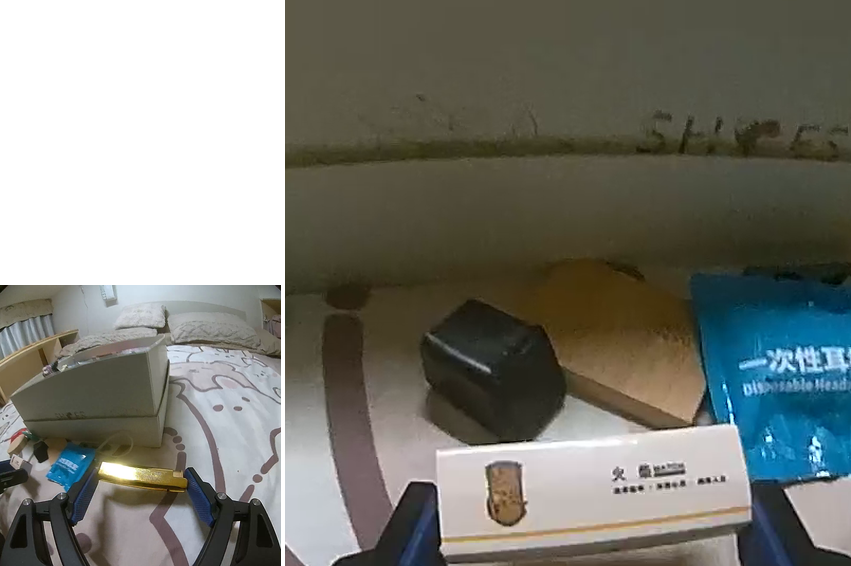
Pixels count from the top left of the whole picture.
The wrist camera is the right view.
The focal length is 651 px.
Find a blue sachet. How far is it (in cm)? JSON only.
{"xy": [807, 384], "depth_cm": 16.4}
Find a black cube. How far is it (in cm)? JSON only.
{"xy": [494, 368], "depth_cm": 14.8}
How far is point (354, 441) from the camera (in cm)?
15.2
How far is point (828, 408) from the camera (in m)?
0.164
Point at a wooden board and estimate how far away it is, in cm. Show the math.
Position in the image: (626, 337)
Edges: (521, 298), (704, 380)
Size in pixels = √((704 - 521)² + (380 - 298)²) = 201 px
Real size ≈ 5.6 cm
Depth = focal length · real size / size in pixels = 651 · 5.6 / 201 = 18.1 cm
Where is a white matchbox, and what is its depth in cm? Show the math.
Position in the image: (592, 500)
Edges: (438, 509), (749, 480)
Size in pixels = √((749 - 438)² + (509 - 480)²) = 312 px
Real size ≈ 5.4 cm
Depth = focal length · real size / size in pixels = 651 · 5.4 / 312 = 11.3 cm
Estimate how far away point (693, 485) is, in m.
0.109
